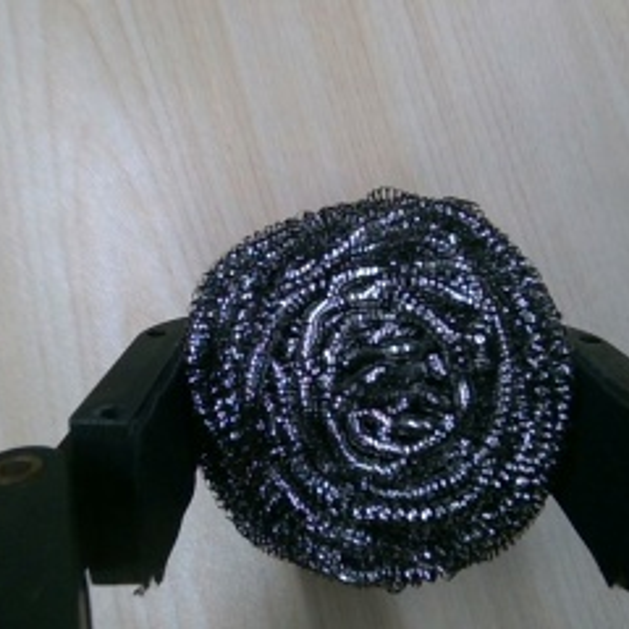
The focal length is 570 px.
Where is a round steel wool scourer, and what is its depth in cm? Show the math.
Location: (381, 357)
Opposite edges: (323, 211), (440, 575)
Apparent span = √((440 − 323)² + (575 − 211)²) = 382 px
Real span ≈ 4.5 cm
Distance from the camera = focal length × real span ÷ apparent span = 570 × 4.5 ÷ 382 = 6.7 cm
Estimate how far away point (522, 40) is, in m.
0.127
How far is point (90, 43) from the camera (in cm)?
13.4
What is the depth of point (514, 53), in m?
0.127
